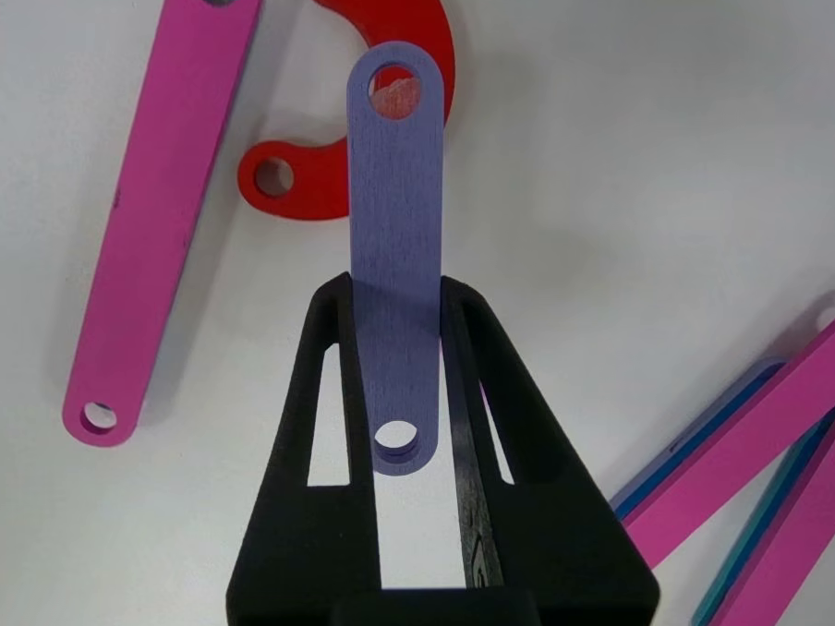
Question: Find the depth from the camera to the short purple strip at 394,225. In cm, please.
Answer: approx. 11.8 centimeters

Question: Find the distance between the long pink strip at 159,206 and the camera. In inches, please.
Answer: approx. 5.7 inches

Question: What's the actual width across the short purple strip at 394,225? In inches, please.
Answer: approx. 0.7 inches

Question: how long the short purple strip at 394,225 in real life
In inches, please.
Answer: approx. 3.5 inches

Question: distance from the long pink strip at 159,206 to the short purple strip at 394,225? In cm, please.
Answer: approx. 6.3 centimeters

